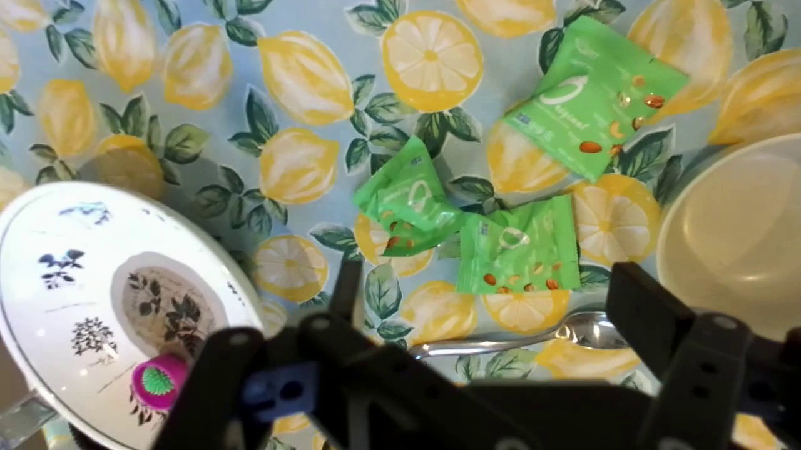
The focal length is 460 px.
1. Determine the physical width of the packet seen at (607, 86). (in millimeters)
75mm
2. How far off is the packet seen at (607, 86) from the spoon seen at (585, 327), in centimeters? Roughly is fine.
20cm
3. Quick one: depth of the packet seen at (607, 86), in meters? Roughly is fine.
0.31m
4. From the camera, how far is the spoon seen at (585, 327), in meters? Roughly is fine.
0.39m
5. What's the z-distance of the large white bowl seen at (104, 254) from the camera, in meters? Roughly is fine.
0.49m
